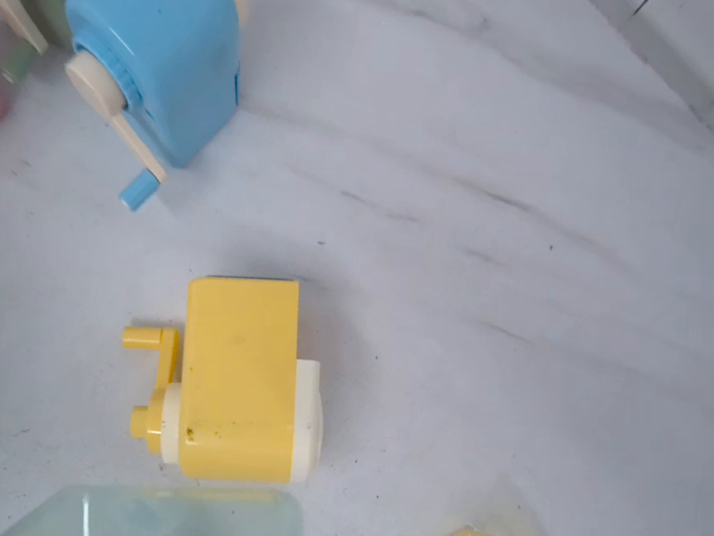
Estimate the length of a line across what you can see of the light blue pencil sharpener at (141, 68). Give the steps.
Physical size ≈ 7.6 cm
Endpoints: (82, 94), (242, 25)
Size in the image = √((242 - 82)² + (94 - 25)²) = 174 px
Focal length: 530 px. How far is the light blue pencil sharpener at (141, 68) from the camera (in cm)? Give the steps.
Distance from the camera = focal length · physical size / size in the image = 530 · 7.6 / 174 = 23.1 cm
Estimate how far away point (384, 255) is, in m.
0.297
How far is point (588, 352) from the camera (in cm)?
30.2
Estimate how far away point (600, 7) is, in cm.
34.0
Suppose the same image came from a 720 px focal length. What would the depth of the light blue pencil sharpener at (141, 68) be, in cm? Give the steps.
Distance from the camera = focal length · physical size / size in the image = 720 · 7.6 / 174 = 31.4 cm
